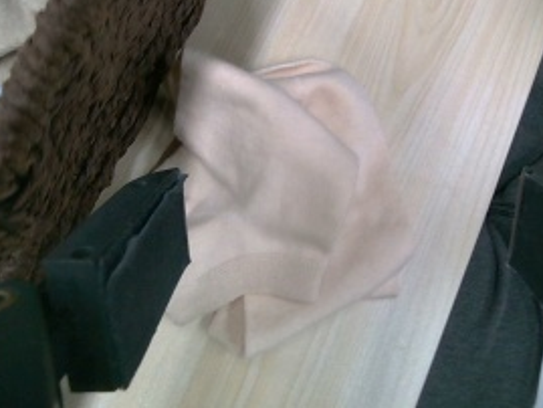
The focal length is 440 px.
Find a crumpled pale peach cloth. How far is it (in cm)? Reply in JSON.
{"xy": [287, 200], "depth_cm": 17.7}
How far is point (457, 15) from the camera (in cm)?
23.8
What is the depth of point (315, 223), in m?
0.179
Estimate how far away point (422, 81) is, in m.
0.229
